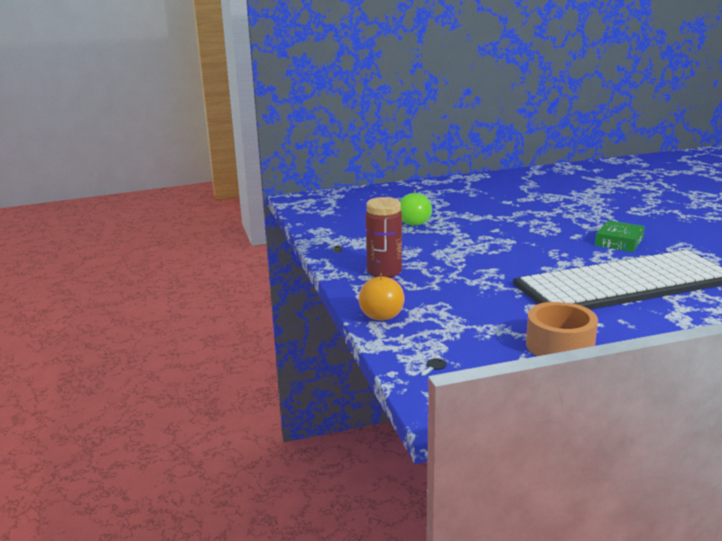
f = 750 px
distant one of the box at (x=619, y=235), the point at (x=581, y=346)	The box at (x=619, y=235).
depth order the jar at (x=384, y=237) vs the key at (x=434, y=365) - farther	The jar.
depth at the point at (x=384, y=243)	1.30 m.
the point at (x=532, y=313) depth value	1.09 m.
depth of the point at (x=376, y=206)	1.28 m.
Distance (the jar at (x=384, y=237), the box at (x=619, y=235))	0.47 m.
estimated depth of the point at (x=397, y=257)	1.32 m.
